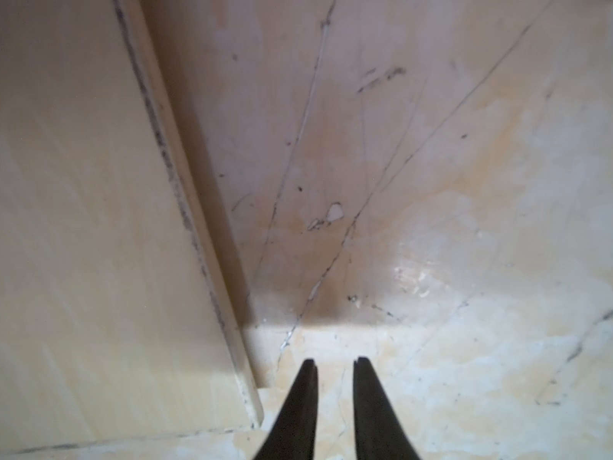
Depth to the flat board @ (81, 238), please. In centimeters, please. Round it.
10
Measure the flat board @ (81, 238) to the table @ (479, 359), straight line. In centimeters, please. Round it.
17
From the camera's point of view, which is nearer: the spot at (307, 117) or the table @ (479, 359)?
spot at (307, 117)
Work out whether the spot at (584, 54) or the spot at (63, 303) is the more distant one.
spot at (63, 303)
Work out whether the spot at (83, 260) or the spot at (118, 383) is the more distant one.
spot at (118, 383)
